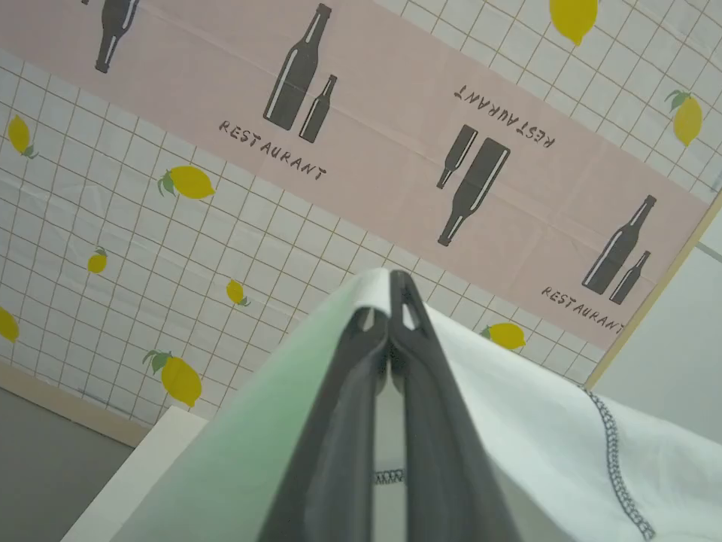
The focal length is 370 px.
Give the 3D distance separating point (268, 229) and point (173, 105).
23.5 centimeters
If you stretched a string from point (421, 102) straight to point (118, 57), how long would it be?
45.8 centimeters
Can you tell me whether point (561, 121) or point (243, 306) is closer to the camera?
point (561, 121)
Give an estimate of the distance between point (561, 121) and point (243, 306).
60.0 centimeters
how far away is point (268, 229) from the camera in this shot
61.3 centimeters
